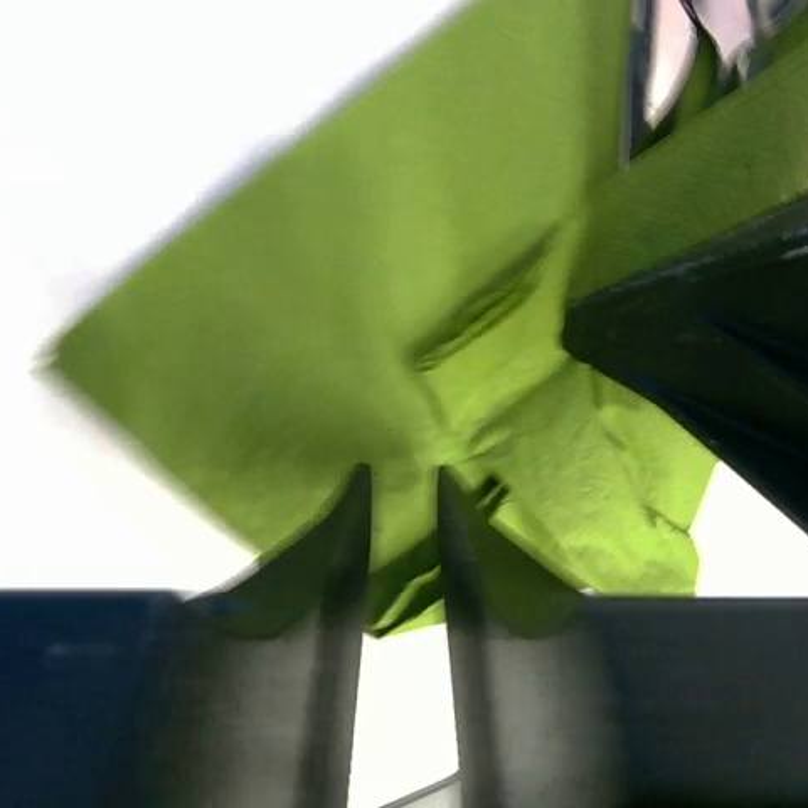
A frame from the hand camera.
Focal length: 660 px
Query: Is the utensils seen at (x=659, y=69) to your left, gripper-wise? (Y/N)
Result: N.
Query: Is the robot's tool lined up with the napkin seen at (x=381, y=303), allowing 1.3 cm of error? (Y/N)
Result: N.
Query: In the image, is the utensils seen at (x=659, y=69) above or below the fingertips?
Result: Above.
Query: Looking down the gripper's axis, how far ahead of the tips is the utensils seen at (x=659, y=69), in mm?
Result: 69 mm.
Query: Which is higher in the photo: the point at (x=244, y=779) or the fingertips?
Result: The fingertips.
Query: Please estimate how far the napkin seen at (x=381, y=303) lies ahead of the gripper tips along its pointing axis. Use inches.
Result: 1 in.
